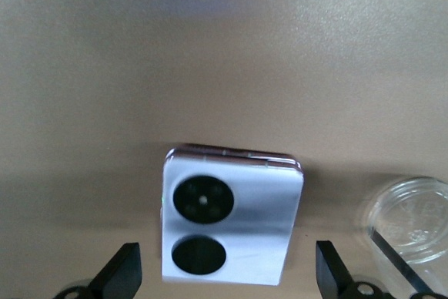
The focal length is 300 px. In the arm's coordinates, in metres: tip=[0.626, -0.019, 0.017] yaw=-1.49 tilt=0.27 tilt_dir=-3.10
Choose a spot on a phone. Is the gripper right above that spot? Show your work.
Phone: pixel (232, 199)
Going straight down, the gripper lands at: (229, 239)
Offset right in the picture ≈ 0.003 m
Offset up in the picture ≈ 0.028 m
Picture right, in the arm's axes = (cos(yaw), sin(yaw)) = (cos(-1.49), sin(-1.49)) = (0.081, -0.997)
Picture up, in the arm's axes = (-sin(yaw), cos(yaw)) = (0.997, 0.081)
Move = offset right * picture right + offset up * picture up = 0.003 * (0.081, -0.997) + 0.028 * (0.997, 0.081) = (0.028, -0.001) m
Goal = tip + move = (0.626, -0.019) + (0.028, -0.001) = (0.654, -0.020) m
Length of the move = sqrt(0.028^2 + (-0.001)^2) = 0.028 m
Lined up (within 0.02 m)? 0.028 >= 0.02, so no
